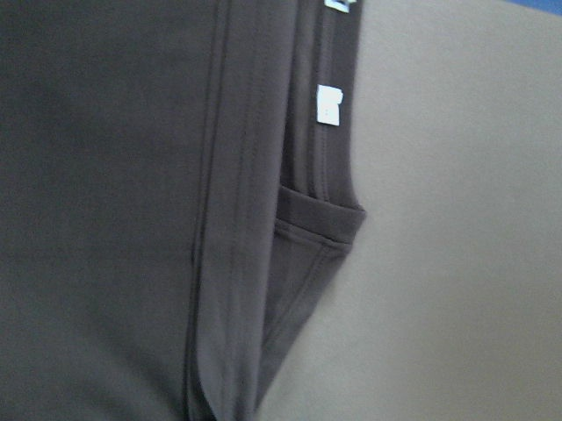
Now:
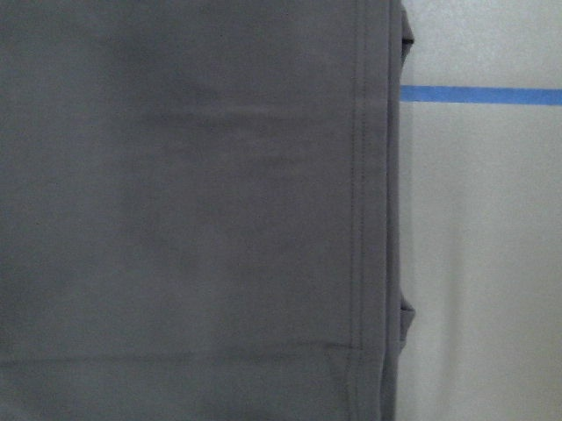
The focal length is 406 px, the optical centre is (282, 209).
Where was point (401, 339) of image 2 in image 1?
[347, 245]
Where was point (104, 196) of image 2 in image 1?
out of view
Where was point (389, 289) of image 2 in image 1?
[341, 186]
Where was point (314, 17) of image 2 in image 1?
out of view
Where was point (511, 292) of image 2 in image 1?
[463, 201]
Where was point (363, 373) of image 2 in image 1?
[301, 281]
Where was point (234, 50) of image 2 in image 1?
out of view
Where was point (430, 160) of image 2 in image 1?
[401, 44]
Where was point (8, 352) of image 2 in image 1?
out of view
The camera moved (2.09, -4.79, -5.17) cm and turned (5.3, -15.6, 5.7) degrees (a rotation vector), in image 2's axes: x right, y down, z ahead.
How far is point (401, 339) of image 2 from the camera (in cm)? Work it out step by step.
In image 1: (347, 245)
Lens distortion: small
With the camera's turn undone = (347, 245) rotated by (-5.3, 15.6, -5.7) degrees = (476, 275)
Parallax in x = 476 - 401 = 75 px
Pixels from centre = 476 - 282 = 194 px
Depth = (focal length * move right - pixels from centre * move ahead) / parallax = (406 * 2.09 - 194 * (-5.17)) / 75 = (848.54 - (-1002.98)) / 75 = 1851.52 / 75 = 24.7 cm
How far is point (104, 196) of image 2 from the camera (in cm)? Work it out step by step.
In image 1: out of view, so can't triangulate
Depth ~ 27.6 cm
